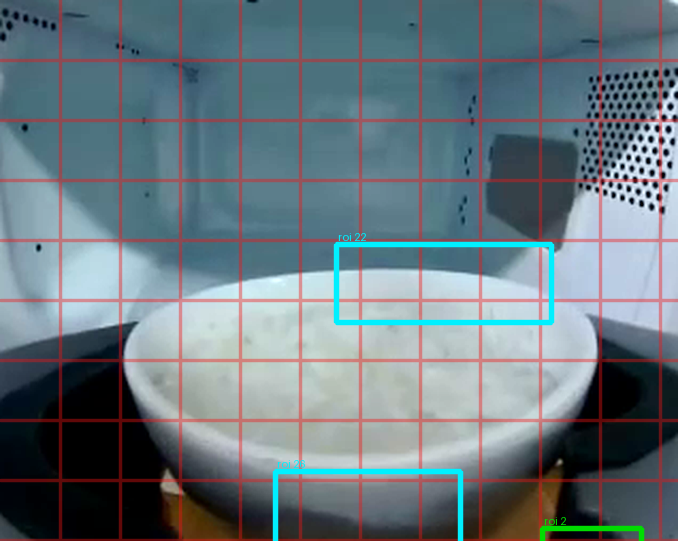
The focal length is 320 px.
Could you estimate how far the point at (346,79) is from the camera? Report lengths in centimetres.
around 27.4 centimeters
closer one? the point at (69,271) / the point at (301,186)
the point at (69,271)
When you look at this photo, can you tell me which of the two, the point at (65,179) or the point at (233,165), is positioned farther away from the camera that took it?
the point at (233,165)
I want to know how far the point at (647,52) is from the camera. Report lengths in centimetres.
around 8.7 centimeters
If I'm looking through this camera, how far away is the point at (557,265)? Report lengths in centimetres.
around 19.0 centimeters
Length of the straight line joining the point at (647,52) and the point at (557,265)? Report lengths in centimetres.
around 13.8 centimeters
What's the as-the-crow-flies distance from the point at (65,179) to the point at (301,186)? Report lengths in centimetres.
around 22.2 centimeters
